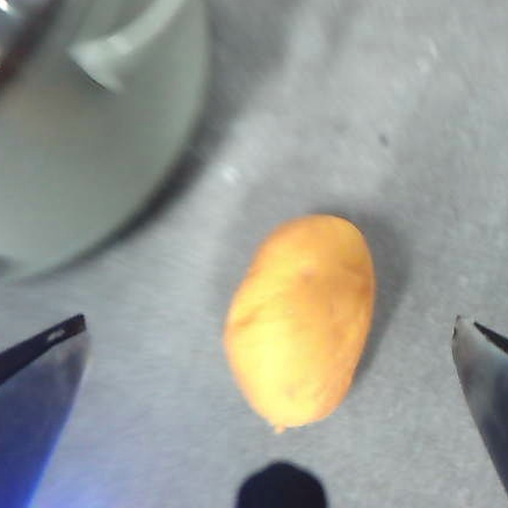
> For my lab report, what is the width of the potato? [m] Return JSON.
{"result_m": 0.060}
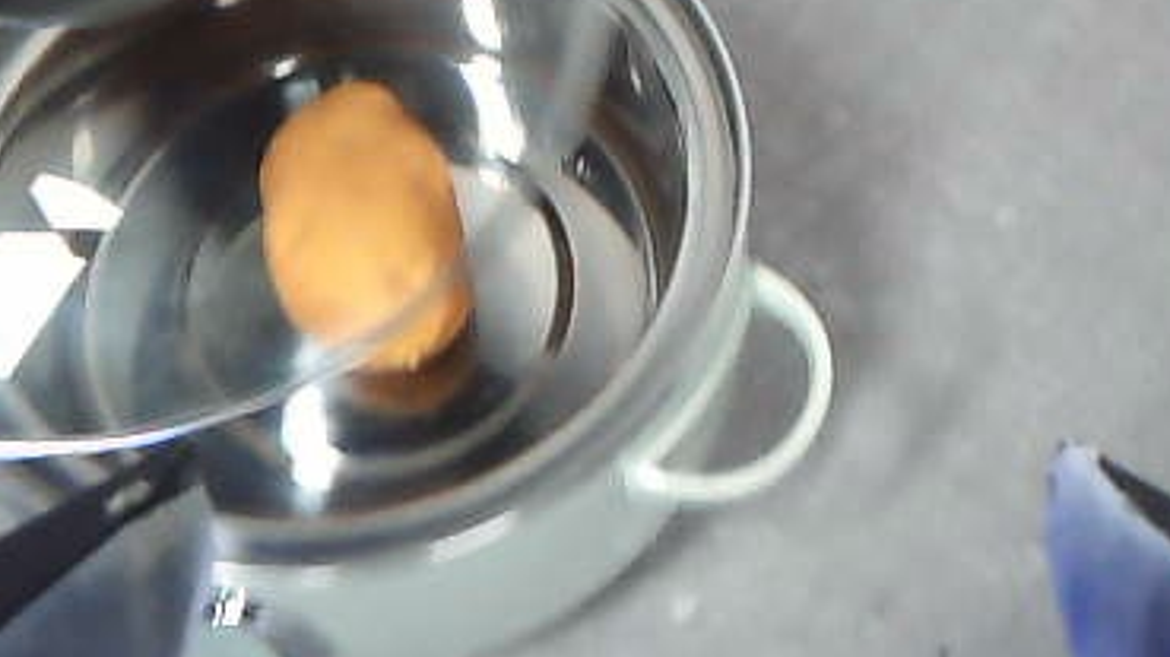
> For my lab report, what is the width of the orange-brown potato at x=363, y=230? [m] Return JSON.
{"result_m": 0.059}
